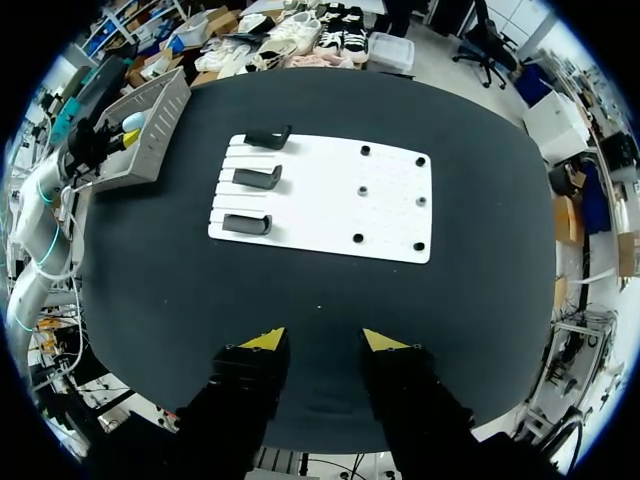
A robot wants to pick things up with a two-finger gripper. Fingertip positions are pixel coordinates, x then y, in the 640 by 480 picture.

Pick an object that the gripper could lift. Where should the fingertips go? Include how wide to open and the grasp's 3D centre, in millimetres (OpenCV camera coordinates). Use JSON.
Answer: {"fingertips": [[249, 243], [254, 210]], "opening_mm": 43, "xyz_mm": [-91, -30, 253]}

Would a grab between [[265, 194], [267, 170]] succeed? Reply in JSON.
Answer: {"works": true}

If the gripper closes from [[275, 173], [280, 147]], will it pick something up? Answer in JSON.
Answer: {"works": false, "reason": "finger_hits_object"}

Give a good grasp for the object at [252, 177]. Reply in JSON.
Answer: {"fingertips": [[258, 197], [263, 167]]}

